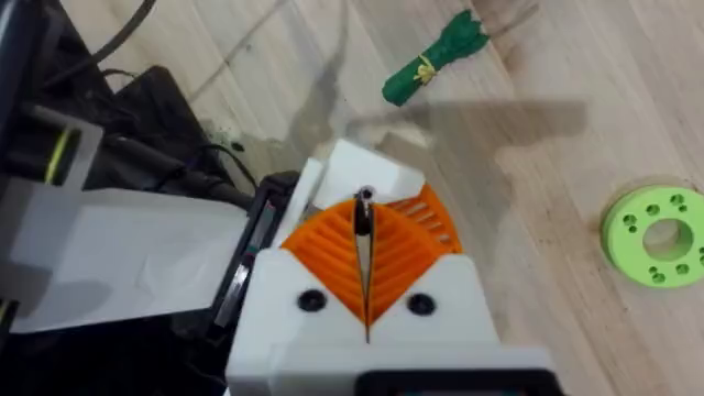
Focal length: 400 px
<question>Quick one: depth of the surface at 453,25? Report lengths in inches. Roughly is fine.</question>
<answer>About 13 inches</answer>
<question>Quick one: depth of the surface at 634,196? Report lengths in inches. Roughly is fine.</question>
<answer>About 13 inches</answer>
<question>Quick one: depth of the surface at 552,338? Report lengths in inches. Roughly is fine.</question>
<answer>About 15 inches</answer>
